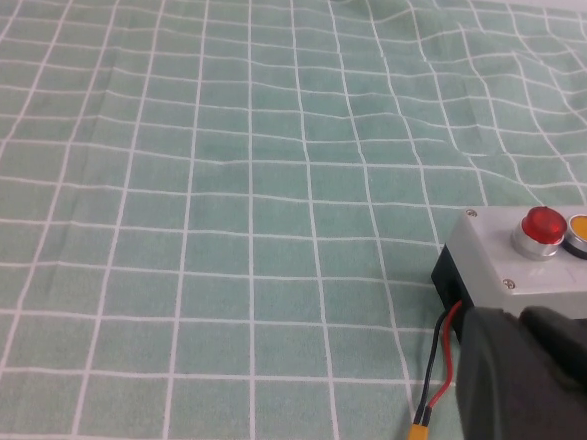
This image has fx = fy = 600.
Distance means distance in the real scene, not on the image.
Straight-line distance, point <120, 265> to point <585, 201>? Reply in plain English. They're about 15.1 inches apart.
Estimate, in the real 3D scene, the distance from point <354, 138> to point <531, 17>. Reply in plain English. The distance is about 14.0 inches.
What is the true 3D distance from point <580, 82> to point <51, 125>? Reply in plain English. They're about 21.1 inches apart.
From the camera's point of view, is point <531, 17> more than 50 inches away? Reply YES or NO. NO
